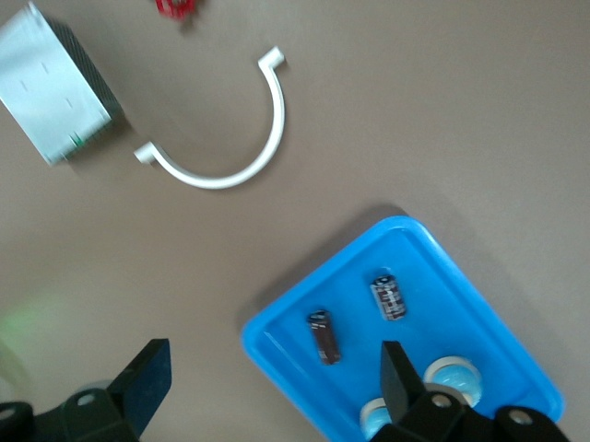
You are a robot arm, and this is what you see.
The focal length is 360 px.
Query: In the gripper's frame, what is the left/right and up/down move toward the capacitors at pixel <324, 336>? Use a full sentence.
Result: To line the gripper up with the capacitors at pixel <324, 336> in its own frame, it should move 41 mm right and 95 mm down.
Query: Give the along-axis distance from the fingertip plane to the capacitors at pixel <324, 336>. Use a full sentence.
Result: The forward distance from the fingertips along the tool axis to the capacitors at pixel <324, 336> is 257 mm.
